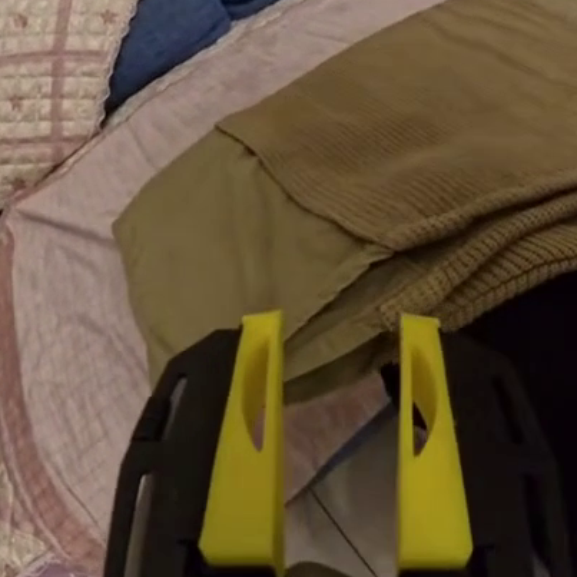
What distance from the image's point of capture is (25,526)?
1.587 feet

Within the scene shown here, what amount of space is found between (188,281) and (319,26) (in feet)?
2.17

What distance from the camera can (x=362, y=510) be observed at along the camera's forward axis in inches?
39.60

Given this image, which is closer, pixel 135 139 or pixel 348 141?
pixel 348 141

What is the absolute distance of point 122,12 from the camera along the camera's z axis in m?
0.84

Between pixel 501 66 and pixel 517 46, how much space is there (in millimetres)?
71

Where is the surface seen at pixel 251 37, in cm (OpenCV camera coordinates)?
(-10.3, -60.7, 88.7)

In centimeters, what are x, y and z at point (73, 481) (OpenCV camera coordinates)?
(-29.6, 25.0, 46.7)

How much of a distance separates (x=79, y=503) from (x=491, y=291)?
1.814 ft

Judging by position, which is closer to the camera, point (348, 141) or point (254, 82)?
point (348, 141)

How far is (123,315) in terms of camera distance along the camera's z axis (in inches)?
21.66

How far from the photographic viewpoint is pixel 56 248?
2.393 feet

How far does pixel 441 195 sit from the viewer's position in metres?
0.35

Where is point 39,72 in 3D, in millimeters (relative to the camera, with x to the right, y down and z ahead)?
(-621, -531, 822)

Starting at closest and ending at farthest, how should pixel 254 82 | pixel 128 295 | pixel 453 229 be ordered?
pixel 453 229, pixel 128 295, pixel 254 82

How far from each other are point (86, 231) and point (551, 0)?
38.87 inches

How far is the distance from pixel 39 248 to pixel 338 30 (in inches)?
29.85

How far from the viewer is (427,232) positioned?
338mm

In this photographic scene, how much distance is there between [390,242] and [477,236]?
78mm

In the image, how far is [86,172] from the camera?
0.85 metres

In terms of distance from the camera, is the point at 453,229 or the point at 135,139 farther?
the point at 135,139

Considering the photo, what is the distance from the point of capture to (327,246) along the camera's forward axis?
40.6 centimetres

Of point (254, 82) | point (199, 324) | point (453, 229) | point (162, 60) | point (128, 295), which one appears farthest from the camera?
point (162, 60)
